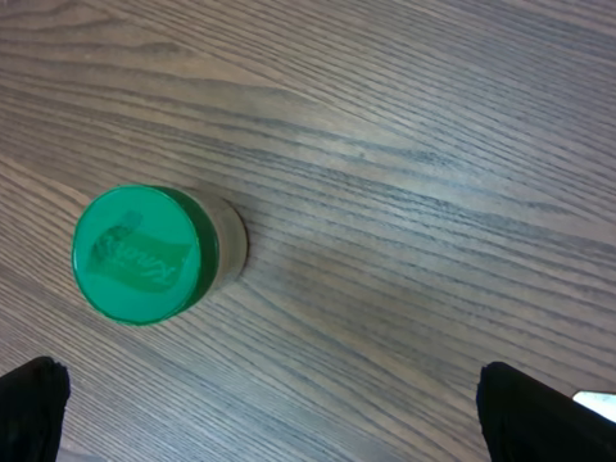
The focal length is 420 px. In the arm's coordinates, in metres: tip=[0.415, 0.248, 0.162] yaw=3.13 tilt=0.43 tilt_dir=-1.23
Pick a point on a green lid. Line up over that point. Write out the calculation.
Green lid: pixel (145, 241)
Spot straight below the gripper: (322, 277)
Error right in the picture ~ -0.075 m
Error up in the picture ~ 0.025 m
Picture right, in the arm's axes = (cos(yaw), sin(yaw)) = (cos(3.13), sin(3.13)) = (-1.000, 0.012)
Picture up, in the arm's axes = (-sin(yaw), cos(yaw)) = (-0.012, -1.000)
Move = error right * picture right + error up * picture up = -0.075 * (-1.000, 0.012) + 0.025 * (-0.012, -1.000) = (0.075, -0.026) m
Goal = tip + move = (0.415, 0.248) + (0.075, -0.026) = (0.490, 0.222) m
Distance to move = sqrt(0.075**2 + (-0.026)**2) = 0.079 m
Lined up already (within 0.02 m)? 0.079 >= 0.02, so no
